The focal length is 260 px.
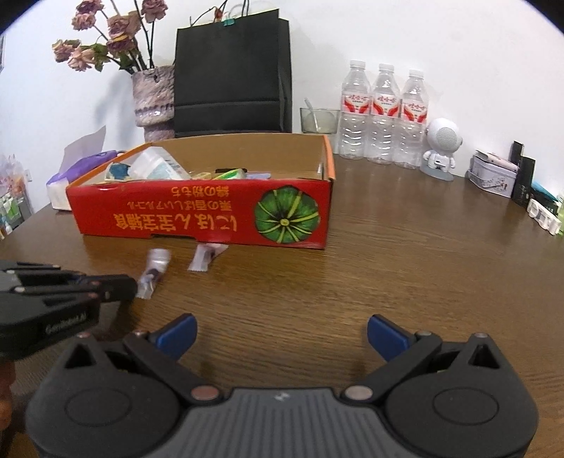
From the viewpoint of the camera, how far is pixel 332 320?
0.605 ft

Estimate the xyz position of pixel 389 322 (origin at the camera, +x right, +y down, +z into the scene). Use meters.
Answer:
(0.052, 0.033, 0.118)

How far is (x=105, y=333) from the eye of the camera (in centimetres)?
16.5

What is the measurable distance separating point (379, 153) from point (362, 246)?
0.374 metres

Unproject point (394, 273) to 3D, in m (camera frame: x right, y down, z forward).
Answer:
(0.102, 0.018, 0.226)

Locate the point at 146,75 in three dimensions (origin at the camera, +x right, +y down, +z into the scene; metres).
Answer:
(-0.324, -0.423, 0.450)

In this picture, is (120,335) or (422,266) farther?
(422,266)

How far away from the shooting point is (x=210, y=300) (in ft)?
0.654

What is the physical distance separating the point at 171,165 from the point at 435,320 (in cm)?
30.2

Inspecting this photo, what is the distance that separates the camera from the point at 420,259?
0.797 feet

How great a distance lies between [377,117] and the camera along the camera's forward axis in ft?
1.540

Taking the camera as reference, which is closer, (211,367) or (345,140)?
(211,367)

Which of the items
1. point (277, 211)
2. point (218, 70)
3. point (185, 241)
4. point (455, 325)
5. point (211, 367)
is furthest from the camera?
point (218, 70)

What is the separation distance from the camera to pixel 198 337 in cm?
17.1

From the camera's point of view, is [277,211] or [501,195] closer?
[277,211]

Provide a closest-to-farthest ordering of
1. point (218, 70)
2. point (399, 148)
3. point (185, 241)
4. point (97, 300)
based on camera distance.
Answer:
point (97, 300) → point (185, 241) → point (218, 70) → point (399, 148)

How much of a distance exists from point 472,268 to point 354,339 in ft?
0.568

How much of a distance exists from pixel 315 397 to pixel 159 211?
247 mm

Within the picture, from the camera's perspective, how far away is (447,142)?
43.4 centimetres

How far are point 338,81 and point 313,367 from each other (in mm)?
583

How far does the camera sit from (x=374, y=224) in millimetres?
302

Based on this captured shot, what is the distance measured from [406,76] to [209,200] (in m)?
0.530

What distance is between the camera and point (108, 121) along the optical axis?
676 mm
